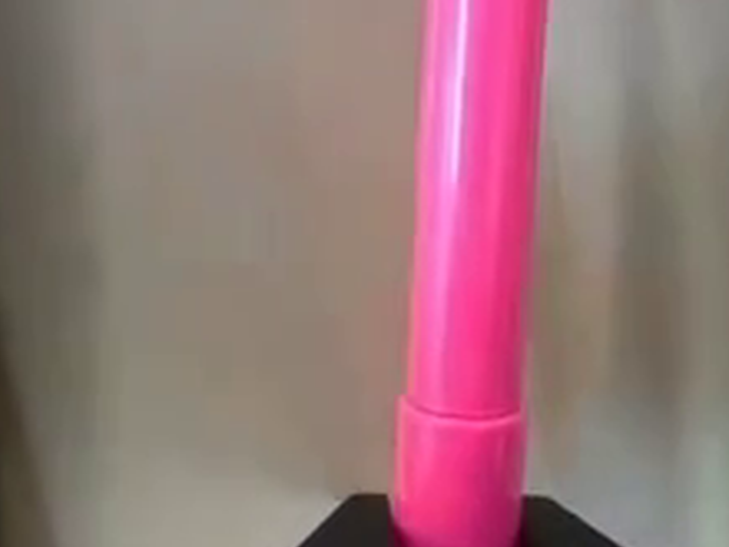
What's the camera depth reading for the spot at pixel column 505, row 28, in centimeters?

Estimated at 8.5 cm.

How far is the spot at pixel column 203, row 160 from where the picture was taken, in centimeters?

About 10.7 cm from the camera.

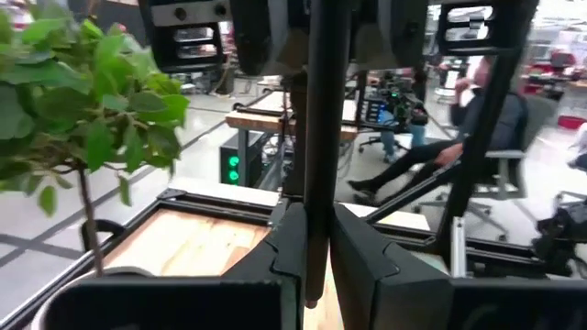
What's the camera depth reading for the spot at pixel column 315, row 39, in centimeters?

Estimated at 8.1 cm.

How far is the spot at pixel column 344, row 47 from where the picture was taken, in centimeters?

About 8.2 cm from the camera.

